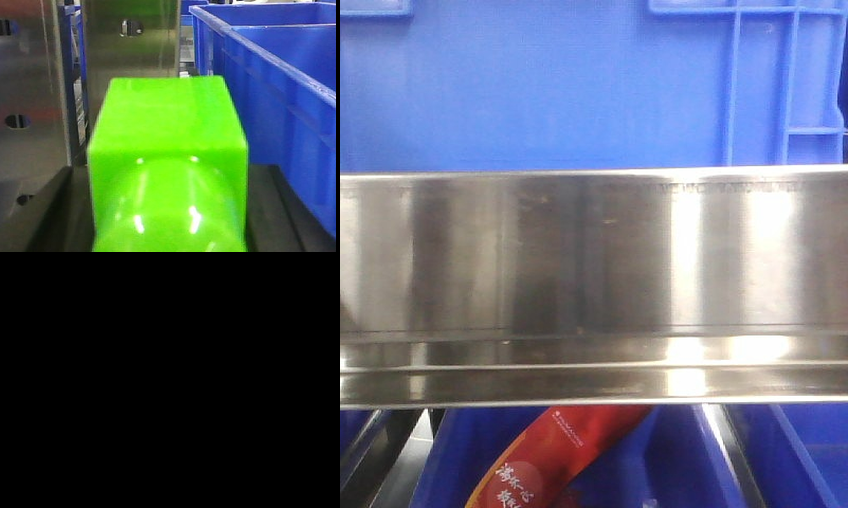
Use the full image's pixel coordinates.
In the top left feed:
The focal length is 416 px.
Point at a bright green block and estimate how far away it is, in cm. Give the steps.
Position in the image: (168, 144)
Endpoints: (90, 187), (247, 185)
Size in the image = √((247 − 90)² + (187 − 185)²) = 157 px
Real size ≈ 3.3 cm
Depth = focal length × real size / size in the image = 416 × 3.3 / 157 = 8.7 cm
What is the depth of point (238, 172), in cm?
8.6
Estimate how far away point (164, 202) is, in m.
0.078
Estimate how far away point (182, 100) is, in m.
0.104
